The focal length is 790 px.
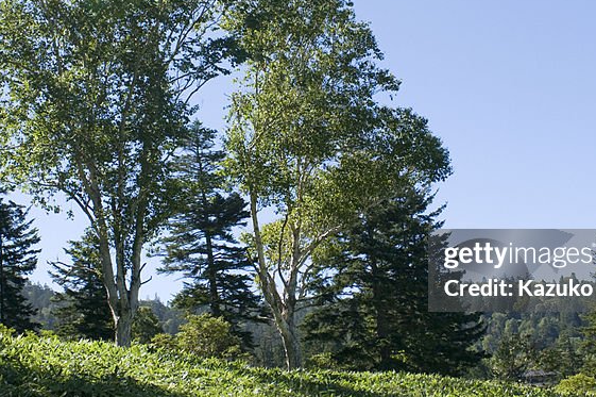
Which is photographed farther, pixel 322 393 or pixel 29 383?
pixel 322 393

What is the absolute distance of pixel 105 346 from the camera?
39.5ft

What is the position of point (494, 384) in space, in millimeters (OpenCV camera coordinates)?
(3292, 3102, 13380)

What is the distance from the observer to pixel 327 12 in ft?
63.1

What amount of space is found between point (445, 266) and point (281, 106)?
59.6 ft

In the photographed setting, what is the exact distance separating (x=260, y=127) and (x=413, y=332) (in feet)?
55.4

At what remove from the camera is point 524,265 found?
26.4 meters

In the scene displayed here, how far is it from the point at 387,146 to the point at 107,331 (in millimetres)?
22620

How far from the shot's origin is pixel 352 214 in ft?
66.9

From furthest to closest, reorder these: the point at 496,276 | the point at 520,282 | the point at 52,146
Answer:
the point at 496,276 > the point at 520,282 > the point at 52,146

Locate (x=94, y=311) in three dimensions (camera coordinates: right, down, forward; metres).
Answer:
(-9.38, 5.15, 37.19)

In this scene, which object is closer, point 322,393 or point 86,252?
point 322,393

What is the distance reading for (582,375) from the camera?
39.0 metres

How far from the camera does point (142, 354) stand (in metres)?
11.7

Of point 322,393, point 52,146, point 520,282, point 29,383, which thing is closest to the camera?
point 29,383

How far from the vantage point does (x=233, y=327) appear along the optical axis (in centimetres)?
3599

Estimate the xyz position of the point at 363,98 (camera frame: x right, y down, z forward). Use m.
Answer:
(1.65, -2.50, 19.64)

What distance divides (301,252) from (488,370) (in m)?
32.8

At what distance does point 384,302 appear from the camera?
33360 millimetres

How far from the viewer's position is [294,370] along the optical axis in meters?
13.2

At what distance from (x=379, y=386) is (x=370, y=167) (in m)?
8.39

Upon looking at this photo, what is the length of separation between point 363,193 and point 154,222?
6.54 metres

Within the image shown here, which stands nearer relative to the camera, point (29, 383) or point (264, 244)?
point (29, 383)
